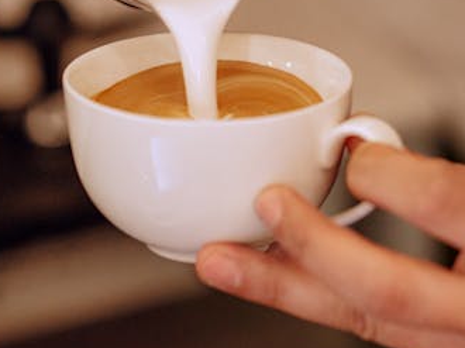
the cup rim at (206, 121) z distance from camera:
66.4 cm
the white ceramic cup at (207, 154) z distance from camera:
66.4 cm
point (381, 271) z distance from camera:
66.8 cm
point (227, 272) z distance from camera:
69.0 cm
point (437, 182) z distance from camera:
65.7 cm
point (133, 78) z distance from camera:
73.5 cm
